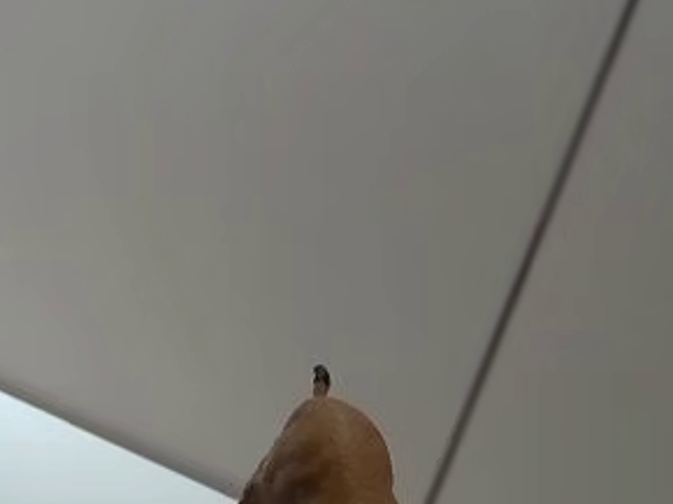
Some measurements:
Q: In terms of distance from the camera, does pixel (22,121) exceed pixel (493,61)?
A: yes
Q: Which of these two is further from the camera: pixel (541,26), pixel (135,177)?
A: pixel (135,177)
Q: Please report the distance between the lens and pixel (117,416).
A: 58.9 cm
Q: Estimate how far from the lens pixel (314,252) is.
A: 53.0 cm
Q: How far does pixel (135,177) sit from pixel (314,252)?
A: 11.9 cm
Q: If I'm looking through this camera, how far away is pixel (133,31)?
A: 53.9 cm
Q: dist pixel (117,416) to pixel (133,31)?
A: 23.9 cm
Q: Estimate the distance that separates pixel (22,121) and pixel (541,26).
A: 31.5 cm
